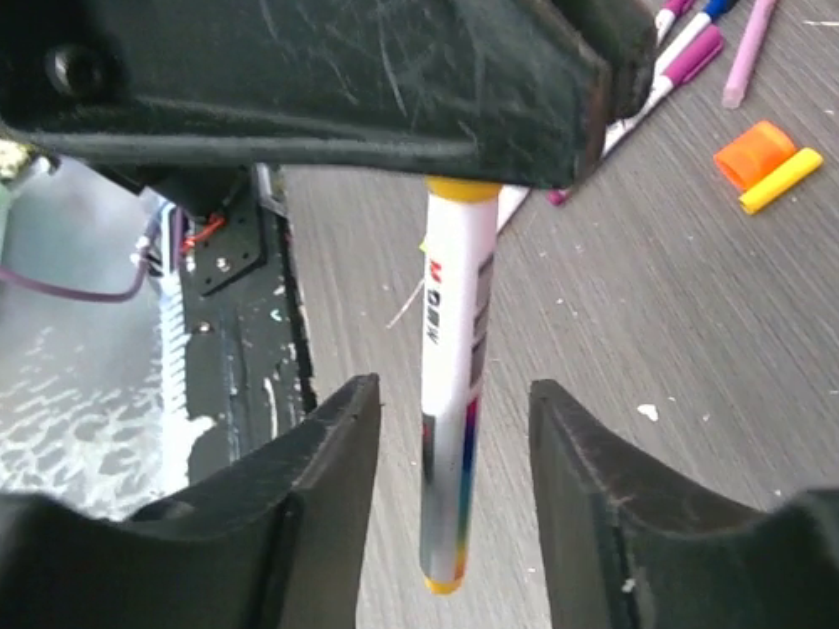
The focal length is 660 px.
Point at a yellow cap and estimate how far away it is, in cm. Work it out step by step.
Location: (804, 161)
Edges: (743, 208), (817, 152)
Size in the image = √((817 − 743)² + (208 − 152)²) = 93 px
Real size ≈ 4.4 cm
Depth = focal length × real size ÷ size in the image = 660 × 4.4 ÷ 93 = 31.2 cm
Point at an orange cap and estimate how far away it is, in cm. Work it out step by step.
Location: (764, 146)
Edges: (741, 136), (769, 174)
Size in the image = √((769 − 741)² + (174 − 136)²) = 47 px
Real size ≈ 2.5 cm
Depth = focal length × real size ÷ size in the image = 660 × 2.5 ÷ 47 = 35.1 cm
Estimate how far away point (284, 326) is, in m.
0.477
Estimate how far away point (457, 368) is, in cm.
10.1
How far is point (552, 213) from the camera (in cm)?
40.3
